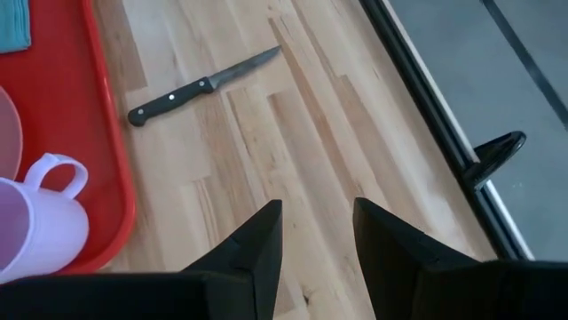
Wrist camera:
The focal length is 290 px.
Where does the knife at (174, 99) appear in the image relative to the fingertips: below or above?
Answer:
Above.
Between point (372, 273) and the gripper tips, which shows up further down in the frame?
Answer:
Point (372, 273).
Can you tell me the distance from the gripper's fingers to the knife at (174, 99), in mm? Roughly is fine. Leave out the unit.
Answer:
295
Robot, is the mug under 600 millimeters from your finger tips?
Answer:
Yes.
